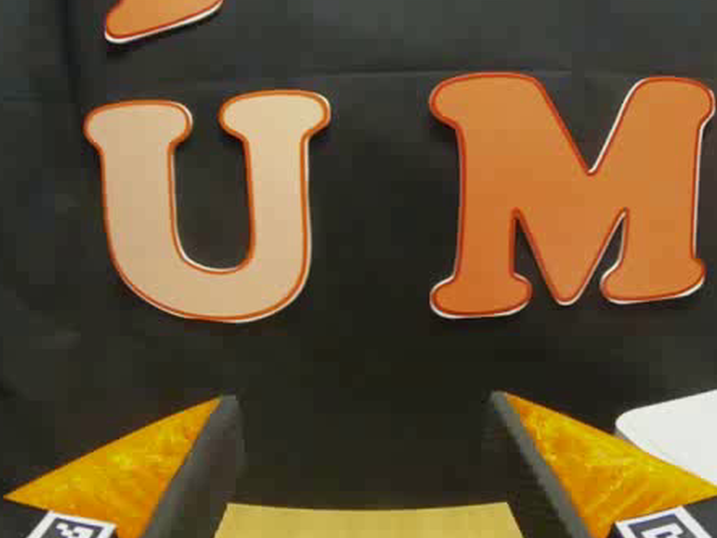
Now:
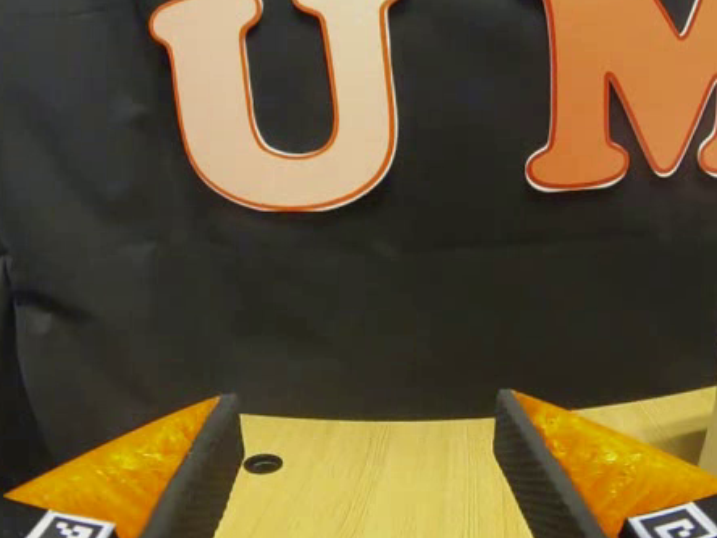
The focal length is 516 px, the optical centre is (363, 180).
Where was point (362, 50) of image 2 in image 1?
[282, 178]
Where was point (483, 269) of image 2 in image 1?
[385, 383]
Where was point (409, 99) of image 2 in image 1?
[323, 226]
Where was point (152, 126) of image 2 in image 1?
[82, 223]
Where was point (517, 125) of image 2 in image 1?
[425, 254]
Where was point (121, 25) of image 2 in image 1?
[61, 117]
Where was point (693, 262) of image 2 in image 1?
[592, 380]
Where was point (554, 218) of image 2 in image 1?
[457, 338]
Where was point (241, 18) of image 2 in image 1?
[170, 133]
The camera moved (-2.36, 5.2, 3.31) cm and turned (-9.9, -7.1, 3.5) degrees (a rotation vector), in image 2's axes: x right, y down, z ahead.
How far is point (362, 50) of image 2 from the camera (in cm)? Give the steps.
Same point in image 1: (282, 178)
Lens distortion: too large to triangulate
Depth ≈ 53.0 cm
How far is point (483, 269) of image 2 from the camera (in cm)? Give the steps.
Same point in image 1: (385, 383)
Lens distortion: too large to triangulate
Depth ≈ 55.0 cm
